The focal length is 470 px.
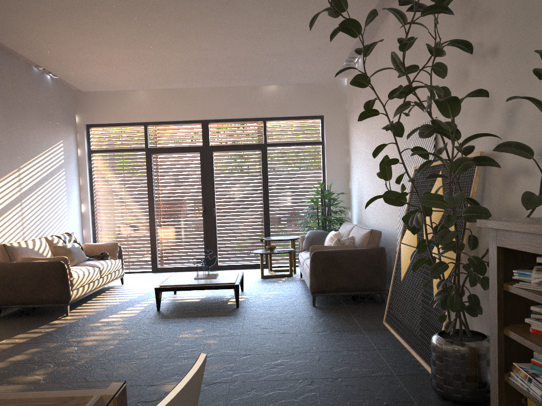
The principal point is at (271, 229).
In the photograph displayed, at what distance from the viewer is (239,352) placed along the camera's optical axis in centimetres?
408

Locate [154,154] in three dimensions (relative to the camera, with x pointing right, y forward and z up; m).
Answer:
(-2.24, 9.05, 1.44)

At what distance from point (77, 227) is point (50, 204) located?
109 centimetres

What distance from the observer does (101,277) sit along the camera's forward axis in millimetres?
6898

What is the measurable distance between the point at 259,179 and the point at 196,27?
3869 mm

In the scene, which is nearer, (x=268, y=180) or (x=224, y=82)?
(x=224, y=82)

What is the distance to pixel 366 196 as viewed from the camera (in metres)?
7.51

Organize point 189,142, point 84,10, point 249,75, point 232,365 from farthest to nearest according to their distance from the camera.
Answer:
1. point 189,142
2. point 249,75
3. point 84,10
4. point 232,365

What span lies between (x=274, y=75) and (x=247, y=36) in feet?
6.38

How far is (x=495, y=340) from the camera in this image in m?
2.43

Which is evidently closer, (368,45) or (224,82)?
(368,45)

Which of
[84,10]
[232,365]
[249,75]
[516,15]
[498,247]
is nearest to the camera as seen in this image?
[498,247]

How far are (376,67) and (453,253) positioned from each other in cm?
388

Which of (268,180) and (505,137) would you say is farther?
(268,180)

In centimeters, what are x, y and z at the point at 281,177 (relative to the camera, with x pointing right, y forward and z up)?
(20, 912, 99)

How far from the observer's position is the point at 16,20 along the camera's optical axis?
205 inches

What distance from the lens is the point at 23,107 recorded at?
6944 millimetres

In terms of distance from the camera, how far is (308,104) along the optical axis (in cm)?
887

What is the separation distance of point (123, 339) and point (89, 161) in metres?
5.40

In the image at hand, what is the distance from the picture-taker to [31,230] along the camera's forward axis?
704 cm

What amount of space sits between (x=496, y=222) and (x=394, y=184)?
3.58 m

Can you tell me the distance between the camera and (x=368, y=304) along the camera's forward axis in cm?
571

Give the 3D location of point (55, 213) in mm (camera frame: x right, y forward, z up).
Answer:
(-3611, 7846, 259)
